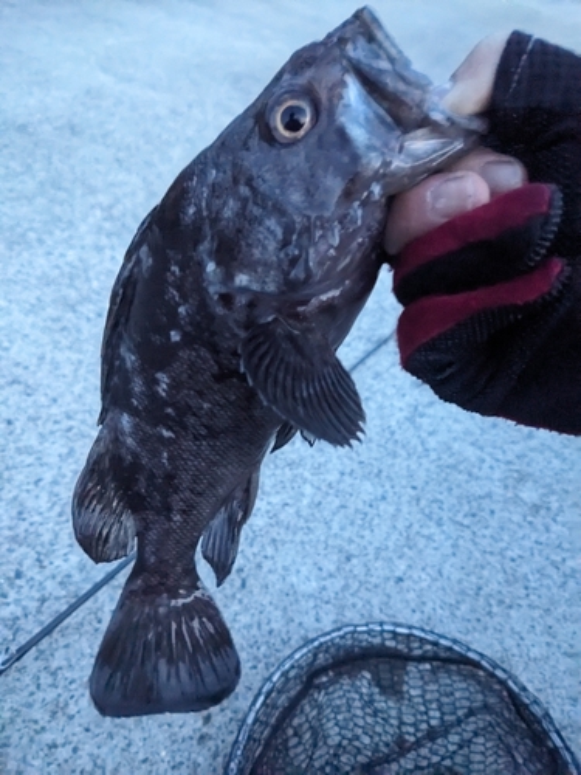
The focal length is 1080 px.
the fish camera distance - 37.0 centimetres
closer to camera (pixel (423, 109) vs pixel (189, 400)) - Pixel (423, 109)
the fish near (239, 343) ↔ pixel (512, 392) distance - 10.6 centimetres
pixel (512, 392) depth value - 40.1 centimetres
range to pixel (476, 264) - 34.3 centimetres
